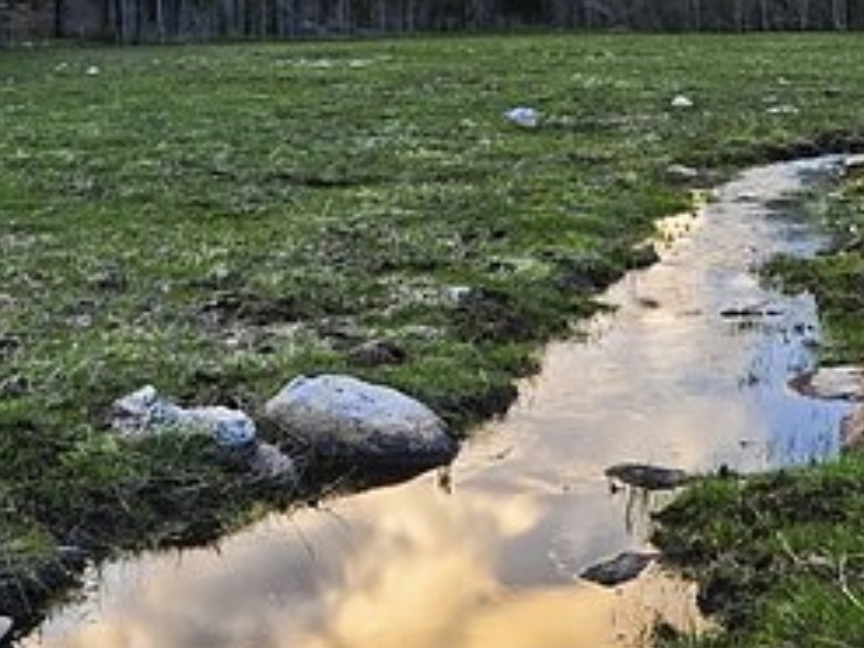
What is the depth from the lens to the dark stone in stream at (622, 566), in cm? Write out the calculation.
Edge pixels: (586, 582), (654, 554)
Physical size parallel to the image plane ≈ 36.4 cm
Size in the image = √((654 - 586)² + (582 - 554)²) = 74 px
Focal length ≈ 1380 px
Depth = focal length × physical size / size in the image = 1380 × 36.4 / 74 = 678.8 cm
